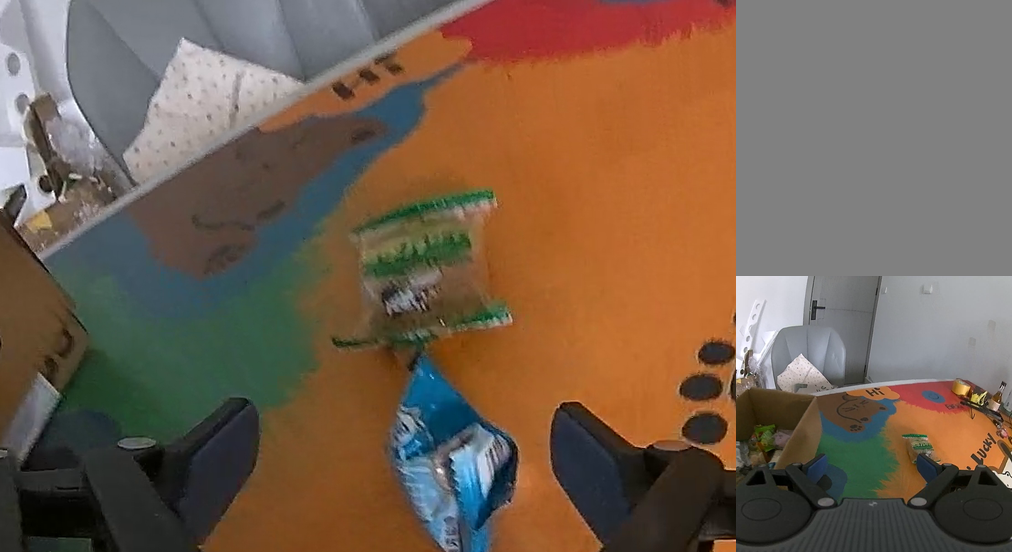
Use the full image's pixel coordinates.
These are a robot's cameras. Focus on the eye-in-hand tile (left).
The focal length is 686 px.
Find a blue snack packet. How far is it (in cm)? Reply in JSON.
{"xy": [453, 468], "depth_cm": 16.4}
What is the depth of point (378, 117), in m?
0.417
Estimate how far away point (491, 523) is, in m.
0.181
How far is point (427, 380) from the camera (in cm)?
18.8
